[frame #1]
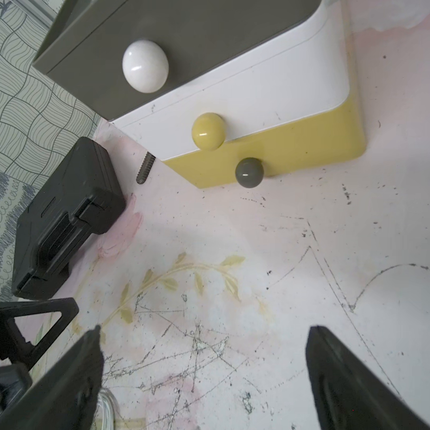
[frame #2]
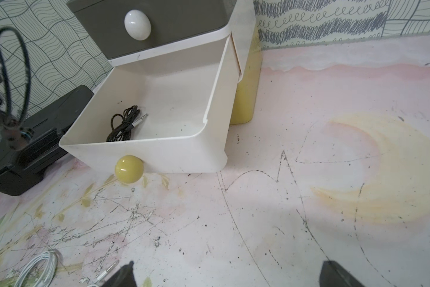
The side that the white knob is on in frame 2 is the left.
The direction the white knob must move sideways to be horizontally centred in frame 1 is right.
